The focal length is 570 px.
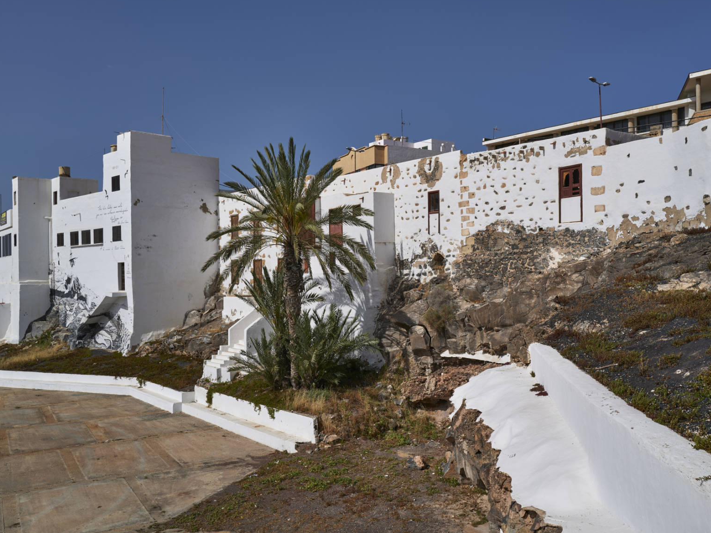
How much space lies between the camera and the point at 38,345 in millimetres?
29746

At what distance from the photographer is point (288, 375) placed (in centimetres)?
1674

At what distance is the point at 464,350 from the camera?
1498 centimetres

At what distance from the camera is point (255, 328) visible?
20883 mm

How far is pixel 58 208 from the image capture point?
3109 centimetres

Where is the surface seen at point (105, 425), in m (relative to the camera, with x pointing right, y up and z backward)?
(-6.96, -4.44, -16.31)

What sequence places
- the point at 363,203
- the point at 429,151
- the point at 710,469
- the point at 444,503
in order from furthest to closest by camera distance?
the point at 429,151, the point at 363,203, the point at 444,503, the point at 710,469

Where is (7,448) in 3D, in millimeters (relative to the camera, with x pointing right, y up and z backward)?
(-8248, -4335, -13999)

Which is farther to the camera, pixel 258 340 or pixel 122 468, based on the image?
pixel 258 340

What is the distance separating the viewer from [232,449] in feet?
45.6

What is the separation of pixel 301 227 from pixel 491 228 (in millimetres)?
5654

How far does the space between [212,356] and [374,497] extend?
44.6 ft

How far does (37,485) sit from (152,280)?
16.1 metres

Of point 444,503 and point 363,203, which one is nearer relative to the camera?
point 444,503

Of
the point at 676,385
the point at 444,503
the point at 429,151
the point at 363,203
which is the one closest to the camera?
the point at 676,385

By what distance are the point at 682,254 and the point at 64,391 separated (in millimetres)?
21216

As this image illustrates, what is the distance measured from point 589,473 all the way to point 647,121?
78.9 ft

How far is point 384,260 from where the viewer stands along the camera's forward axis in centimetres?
1948

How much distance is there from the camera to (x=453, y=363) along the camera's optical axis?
606 inches

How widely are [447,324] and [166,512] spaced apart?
28.6 ft

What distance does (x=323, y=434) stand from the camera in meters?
13.7

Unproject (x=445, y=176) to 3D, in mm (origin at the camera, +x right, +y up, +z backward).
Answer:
(2901, 2921, -18446)

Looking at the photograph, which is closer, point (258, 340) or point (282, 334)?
point (282, 334)
